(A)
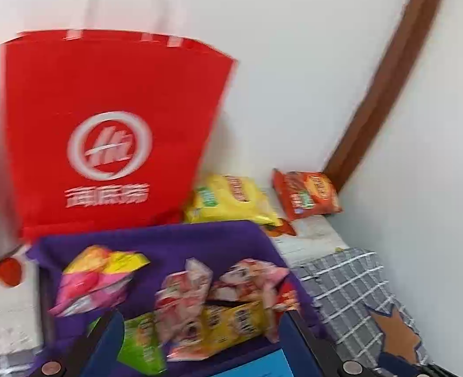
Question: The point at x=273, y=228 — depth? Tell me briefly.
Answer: Roughly 517 millimetres from the viewpoint.

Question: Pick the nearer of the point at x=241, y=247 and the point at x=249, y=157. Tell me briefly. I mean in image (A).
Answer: The point at x=241, y=247 is in front.

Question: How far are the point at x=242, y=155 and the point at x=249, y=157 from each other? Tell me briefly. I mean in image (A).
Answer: I'd say 17 millimetres.

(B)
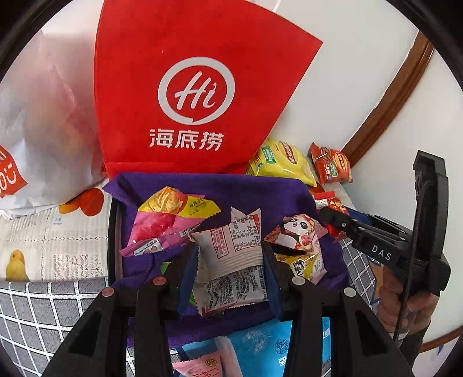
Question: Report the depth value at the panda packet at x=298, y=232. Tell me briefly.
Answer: Maybe 228 millimetres.

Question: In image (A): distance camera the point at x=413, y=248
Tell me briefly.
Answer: Maybe 539 millimetres.

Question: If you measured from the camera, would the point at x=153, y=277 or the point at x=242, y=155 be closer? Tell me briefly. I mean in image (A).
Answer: The point at x=153, y=277 is nearer.

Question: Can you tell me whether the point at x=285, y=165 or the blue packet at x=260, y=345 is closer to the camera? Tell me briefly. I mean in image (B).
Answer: The blue packet at x=260, y=345 is closest.

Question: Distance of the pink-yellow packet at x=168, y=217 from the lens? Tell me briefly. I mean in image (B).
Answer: I'd estimate 165 millimetres.

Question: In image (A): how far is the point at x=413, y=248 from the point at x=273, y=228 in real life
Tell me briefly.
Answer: approx 366 millimetres

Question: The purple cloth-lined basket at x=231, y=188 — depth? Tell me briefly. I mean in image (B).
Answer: That's 284 millimetres.

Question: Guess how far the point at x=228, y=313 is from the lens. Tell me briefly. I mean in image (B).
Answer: About 178 millimetres from the camera.

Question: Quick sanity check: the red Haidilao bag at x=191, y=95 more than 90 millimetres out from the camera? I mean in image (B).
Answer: Yes

